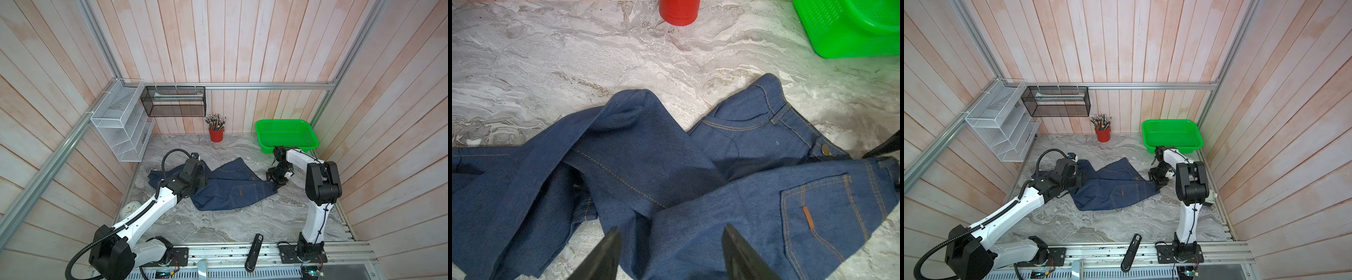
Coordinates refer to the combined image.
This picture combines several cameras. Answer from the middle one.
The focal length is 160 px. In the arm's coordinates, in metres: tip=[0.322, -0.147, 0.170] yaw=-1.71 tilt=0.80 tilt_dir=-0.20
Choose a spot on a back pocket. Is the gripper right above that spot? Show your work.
Back pocket: pixel (820, 213)
Where the gripper would land: (663, 218)
Gap right in the picture ≈ 0.241 m
Gap up in the picture ≈ 0.000 m
Picture right, in the arm's axes = (cos(yaw), sin(yaw)) = (cos(-1.71), sin(-1.71)) = (-0.139, -0.990)
Picture up, in the arm's axes = (-sin(yaw), cos(yaw)) = (0.990, -0.139)
Move = gap right × picture right + gap up × picture up = 0.241 × (-0.139, -0.990) + 0.000 × (0.990, -0.139) = (-0.033, -0.239) m
Target = tip + move = (0.322, -0.147) + (-0.033, -0.239) = (0.289, -0.386) m
Distance to move = √((-0.033)² + (-0.239)²) = 0.241 m
Lined up (within 0.02 m)? 0.241 ≥ 0.02, so no
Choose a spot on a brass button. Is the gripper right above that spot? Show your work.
Brass button: pixel (825, 149)
Where the gripper would land: (663, 218)
Gap right in the picture ≈ 0.287 m
Gap up in the picture ≈ 0.098 m
Picture right, in the arm's axes = (cos(yaw), sin(yaw)) = (cos(-1.71), sin(-1.71)) = (-0.139, -0.990)
Picture up, in the arm's axes = (-sin(yaw), cos(yaw)) = (0.990, -0.139)
Move = gap right × picture right + gap up × picture up = 0.287 × (-0.139, -0.990) + 0.098 × (0.990, -0.139) = (0.057, -0.298) m
Target = tip + move = (0.322, -0.147) + (0.057, -0.298) = (0.379, -0.445) m
Distance to move = √(0.057² + (-0.298)²) = 0.303 m
Lined up (within 0.02 m)? 0.303 ≥ 0.02, so no
